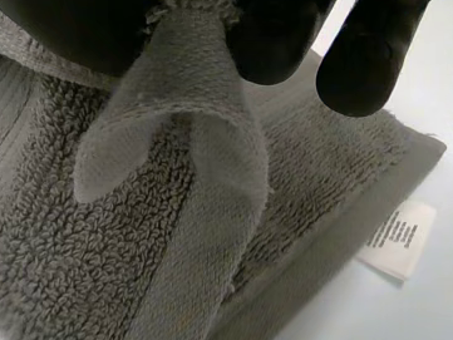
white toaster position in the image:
White toaster not visible.
the small white label width across:
0.02 m.
